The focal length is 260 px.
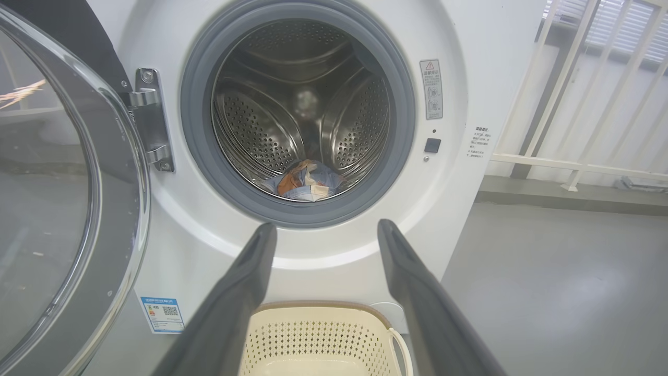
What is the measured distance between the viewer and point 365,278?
49.1 centimetres

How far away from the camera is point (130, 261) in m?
0.221

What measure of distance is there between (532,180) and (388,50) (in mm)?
1671

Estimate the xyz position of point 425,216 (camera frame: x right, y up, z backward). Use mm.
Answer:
(153, -26, -435)

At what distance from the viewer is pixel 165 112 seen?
1.112 feet

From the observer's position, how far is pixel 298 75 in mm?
650

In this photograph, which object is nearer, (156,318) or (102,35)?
(102,35)

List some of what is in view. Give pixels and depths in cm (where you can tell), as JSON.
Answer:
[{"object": "steel hinge", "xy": [151, 120], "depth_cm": 32.9}, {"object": "grey-blue gasket", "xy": [201, 104], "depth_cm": 34.1}, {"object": "washing machine door", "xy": [62, 208]}, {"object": "steel drum", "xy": [303, 104], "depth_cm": 68.3}]

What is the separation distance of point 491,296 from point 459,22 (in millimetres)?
760

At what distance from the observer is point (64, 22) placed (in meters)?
0.200

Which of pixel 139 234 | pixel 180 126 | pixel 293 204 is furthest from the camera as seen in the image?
pixel 293 204

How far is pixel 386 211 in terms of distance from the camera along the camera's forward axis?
0.447 m

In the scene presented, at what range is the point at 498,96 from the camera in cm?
35.2

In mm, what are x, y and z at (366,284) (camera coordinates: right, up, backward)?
(60, -163, -500)

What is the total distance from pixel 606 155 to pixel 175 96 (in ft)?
6.934

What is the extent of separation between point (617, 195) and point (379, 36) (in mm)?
2000

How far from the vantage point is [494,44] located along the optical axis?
0.318 m
